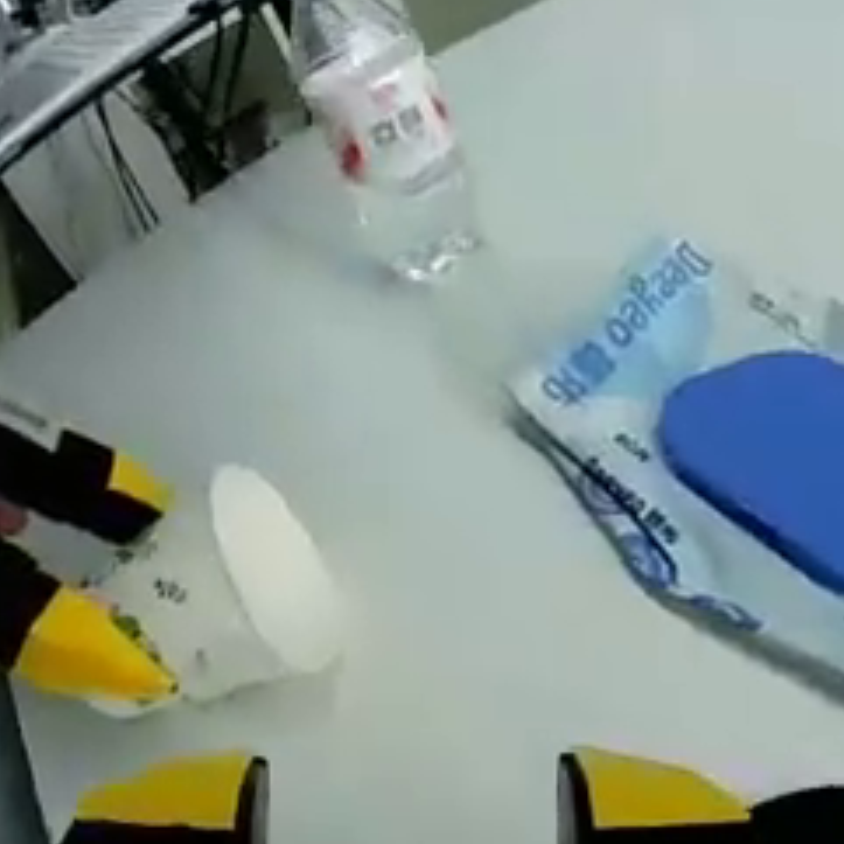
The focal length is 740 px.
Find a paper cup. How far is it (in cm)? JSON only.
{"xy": [229, 590], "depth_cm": 20.3}
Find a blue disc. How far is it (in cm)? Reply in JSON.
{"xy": [796, 446], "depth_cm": 21.6}
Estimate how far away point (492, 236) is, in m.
0.374
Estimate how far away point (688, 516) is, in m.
0.224
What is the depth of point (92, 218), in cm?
178.0
